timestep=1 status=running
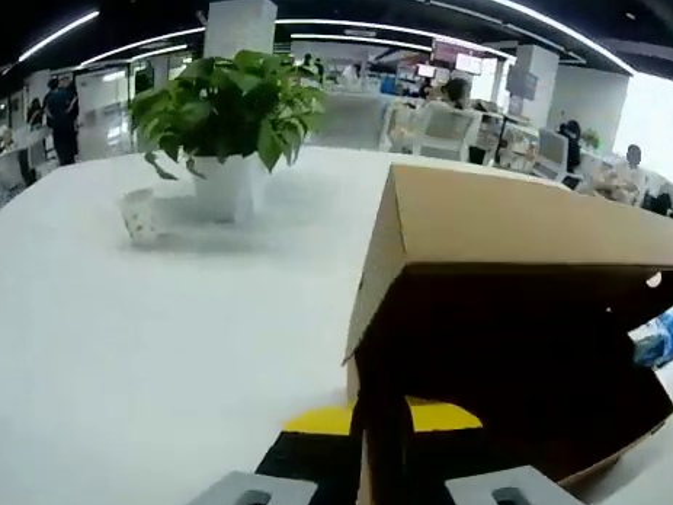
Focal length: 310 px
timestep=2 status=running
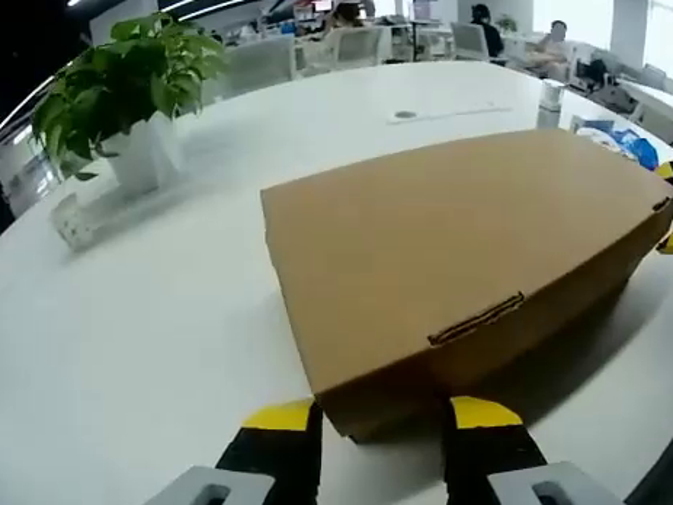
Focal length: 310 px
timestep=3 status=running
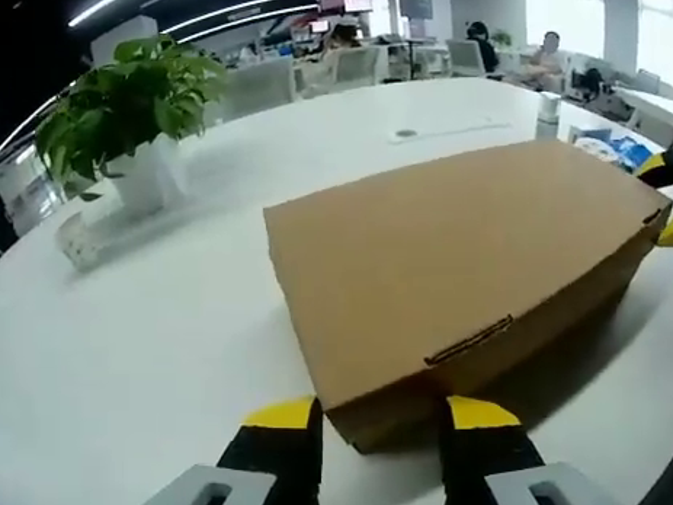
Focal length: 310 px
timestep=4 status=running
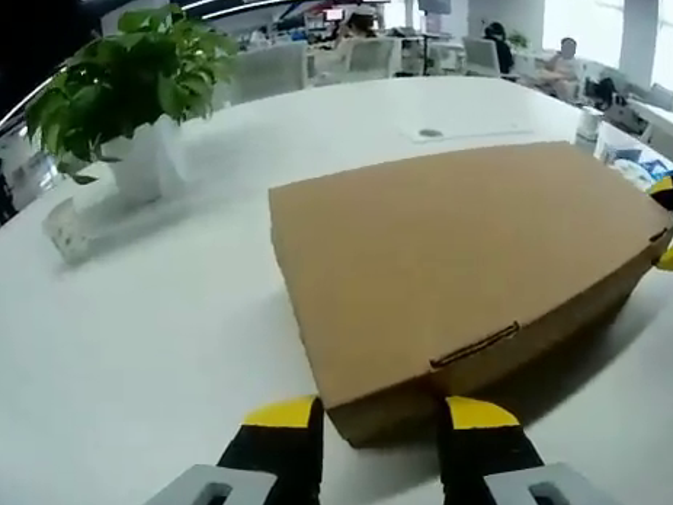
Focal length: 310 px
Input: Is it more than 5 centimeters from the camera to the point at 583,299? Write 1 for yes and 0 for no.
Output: 1
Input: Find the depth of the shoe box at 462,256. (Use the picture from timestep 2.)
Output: I'd estimate 12.1 centimeters.
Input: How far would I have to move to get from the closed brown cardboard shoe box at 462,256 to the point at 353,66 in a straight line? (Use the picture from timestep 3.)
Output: Close to 250.8 centimeters.
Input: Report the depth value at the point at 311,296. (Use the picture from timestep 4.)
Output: About 13.1 centimeters from the camera.
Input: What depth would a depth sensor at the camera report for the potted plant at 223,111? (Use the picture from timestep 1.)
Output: I'd say 40.4 centimeters.
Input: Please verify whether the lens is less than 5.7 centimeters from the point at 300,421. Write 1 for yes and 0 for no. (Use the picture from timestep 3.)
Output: 0
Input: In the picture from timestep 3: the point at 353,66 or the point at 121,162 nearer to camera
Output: Should be the point at 121,162.
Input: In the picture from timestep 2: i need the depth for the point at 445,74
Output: Roughly 79.0 centimeters from the viewpoint.
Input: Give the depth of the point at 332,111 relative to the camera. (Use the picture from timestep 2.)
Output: I'd estimate 59.1 centimeters.
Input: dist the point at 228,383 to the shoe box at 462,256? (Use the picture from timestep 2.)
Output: Somewhere around 18.2 centimeters.
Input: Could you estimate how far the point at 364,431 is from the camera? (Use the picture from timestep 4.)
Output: Around 12.8 centimeters.
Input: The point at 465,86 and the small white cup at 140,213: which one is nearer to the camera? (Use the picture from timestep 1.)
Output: The small white cup at 140,213 is closer to the camera.
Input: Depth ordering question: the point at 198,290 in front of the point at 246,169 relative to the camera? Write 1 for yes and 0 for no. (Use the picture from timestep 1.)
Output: 1
